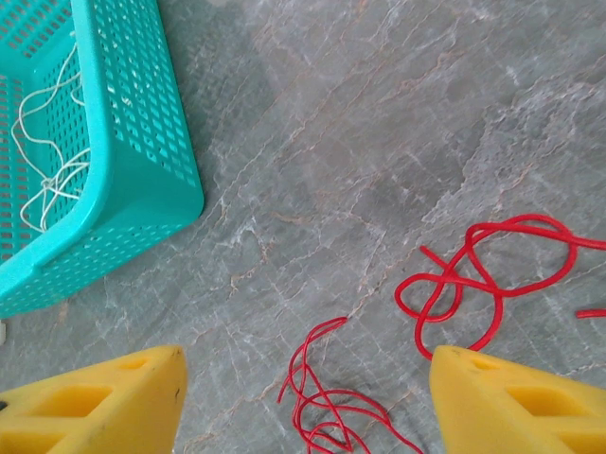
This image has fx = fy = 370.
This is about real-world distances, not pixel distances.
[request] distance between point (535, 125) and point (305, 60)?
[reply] 14.6cm
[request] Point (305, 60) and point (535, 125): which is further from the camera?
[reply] point (305, 60)
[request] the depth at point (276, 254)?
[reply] 23.2cm
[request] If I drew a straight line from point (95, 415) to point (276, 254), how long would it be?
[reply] 17.3cm
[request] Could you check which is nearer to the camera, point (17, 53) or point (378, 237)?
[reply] point (378, 237)
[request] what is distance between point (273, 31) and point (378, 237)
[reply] 17.2cm
